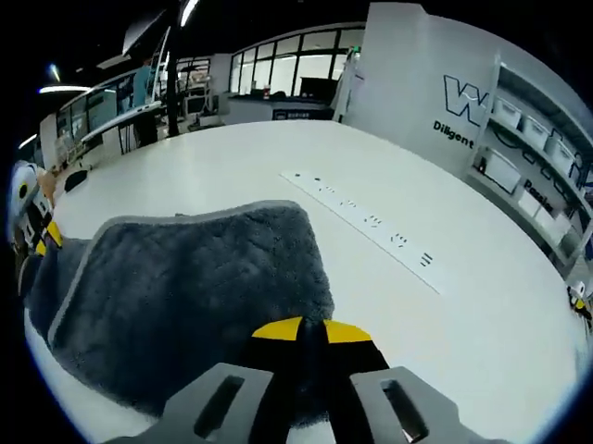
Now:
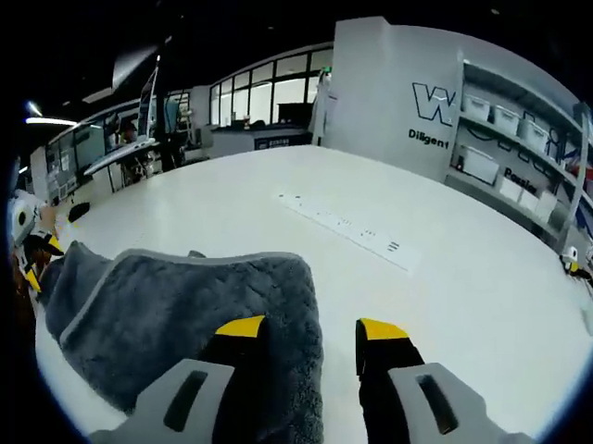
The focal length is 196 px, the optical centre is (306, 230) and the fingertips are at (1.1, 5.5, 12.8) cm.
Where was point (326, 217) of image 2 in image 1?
[349, 210]
